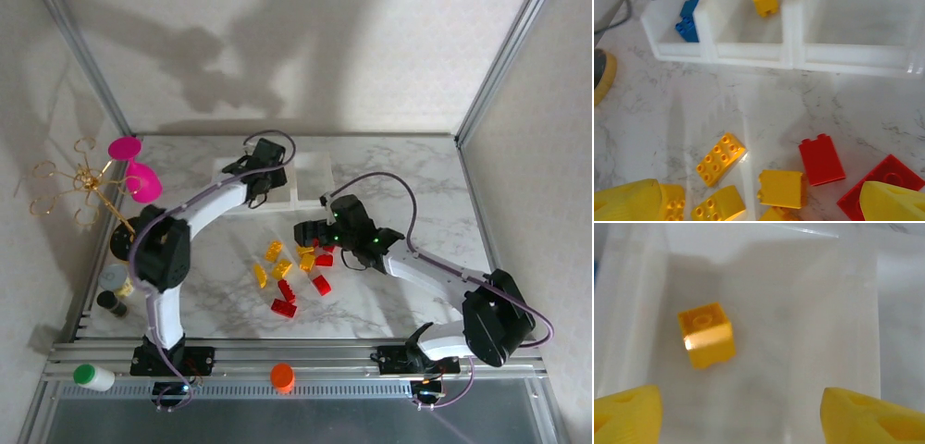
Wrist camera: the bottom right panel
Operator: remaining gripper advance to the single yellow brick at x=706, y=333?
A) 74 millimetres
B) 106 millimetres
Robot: A
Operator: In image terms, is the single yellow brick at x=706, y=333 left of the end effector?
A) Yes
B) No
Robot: A
